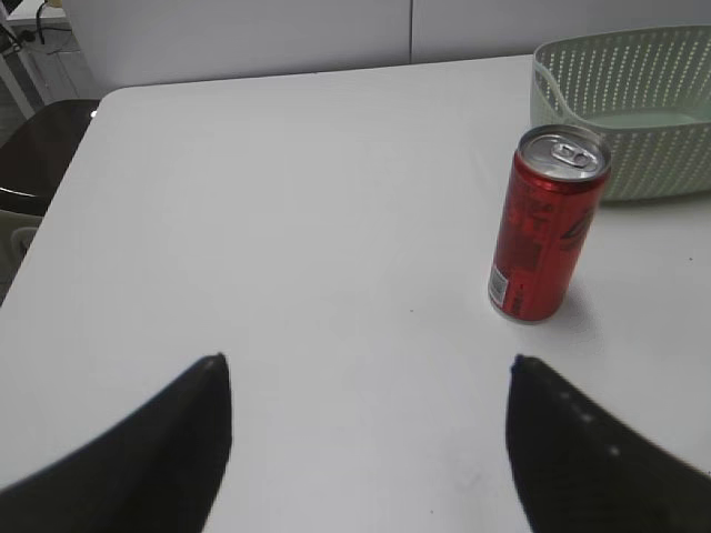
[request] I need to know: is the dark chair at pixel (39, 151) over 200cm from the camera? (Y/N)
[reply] N
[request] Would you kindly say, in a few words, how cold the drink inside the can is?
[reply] I can't tell from the photo.
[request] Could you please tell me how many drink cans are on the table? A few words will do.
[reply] Just one can.
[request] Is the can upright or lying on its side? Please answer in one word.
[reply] Upright
